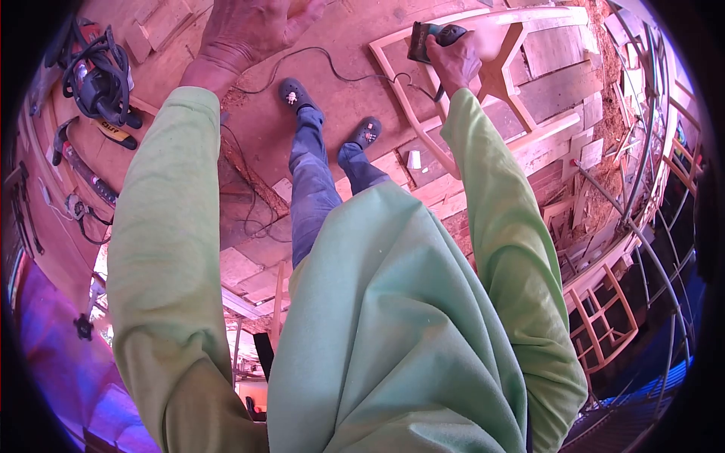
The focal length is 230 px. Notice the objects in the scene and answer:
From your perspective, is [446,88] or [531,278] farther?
[446,88]

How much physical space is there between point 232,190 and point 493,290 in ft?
4.635

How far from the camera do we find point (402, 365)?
0.432 feet

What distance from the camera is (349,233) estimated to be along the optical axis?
21.3 cm

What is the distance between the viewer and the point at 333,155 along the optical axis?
1198mm

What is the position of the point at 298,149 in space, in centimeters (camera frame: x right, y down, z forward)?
(-21.9, -27.2, 78.5)

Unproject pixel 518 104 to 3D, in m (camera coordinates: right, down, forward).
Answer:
(0.643, -0.488, 0.683)

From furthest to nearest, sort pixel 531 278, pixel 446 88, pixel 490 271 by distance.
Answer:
1. pixel 446 88
2. pixel 490 271
3. pixel 531 278

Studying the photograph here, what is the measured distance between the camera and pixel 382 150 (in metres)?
1.224

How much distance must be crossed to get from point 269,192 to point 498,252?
4.383ft

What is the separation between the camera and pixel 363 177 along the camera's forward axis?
927 millimetres

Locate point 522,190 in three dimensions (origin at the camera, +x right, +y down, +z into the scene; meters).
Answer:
(0.194, -0.041, 0.225)

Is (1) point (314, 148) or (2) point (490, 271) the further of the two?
(1) point (314, 148)

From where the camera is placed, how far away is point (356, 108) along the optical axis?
105.2 cm

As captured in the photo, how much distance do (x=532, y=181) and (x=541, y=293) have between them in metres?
1.983

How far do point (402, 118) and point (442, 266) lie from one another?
3.709 feet

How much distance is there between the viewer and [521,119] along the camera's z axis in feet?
2.263

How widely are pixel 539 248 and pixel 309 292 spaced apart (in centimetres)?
23.7

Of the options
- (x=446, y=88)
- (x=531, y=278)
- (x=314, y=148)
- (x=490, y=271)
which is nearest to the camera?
(x=531, y=278)

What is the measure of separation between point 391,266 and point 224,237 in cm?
173.9

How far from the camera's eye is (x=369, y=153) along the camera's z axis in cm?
122.0

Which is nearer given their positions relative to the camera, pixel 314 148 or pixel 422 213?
pixel 422 213

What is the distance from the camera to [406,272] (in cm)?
18.3
